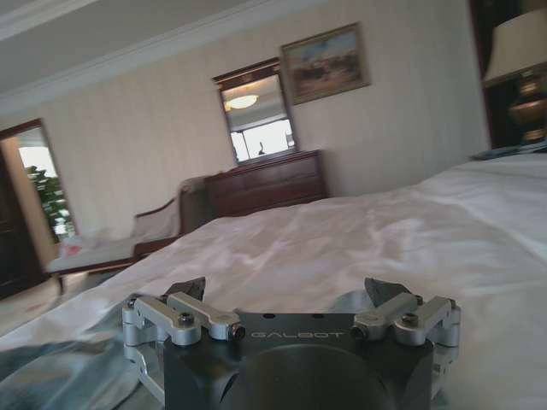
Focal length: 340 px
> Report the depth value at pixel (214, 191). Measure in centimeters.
332.7 centimeters from the camera.
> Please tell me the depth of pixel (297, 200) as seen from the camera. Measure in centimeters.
Pixel (297, 200) sits about 316.8 centimeters away.
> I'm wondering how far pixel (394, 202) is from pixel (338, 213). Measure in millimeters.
Approximately 219 millimeters.
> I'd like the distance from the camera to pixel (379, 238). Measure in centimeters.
79.3 centimeters, roughly.
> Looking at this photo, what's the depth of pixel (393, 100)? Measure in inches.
Pixel (393, 100) sits about 129.4 inches away.
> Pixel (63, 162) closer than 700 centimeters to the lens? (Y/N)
Y
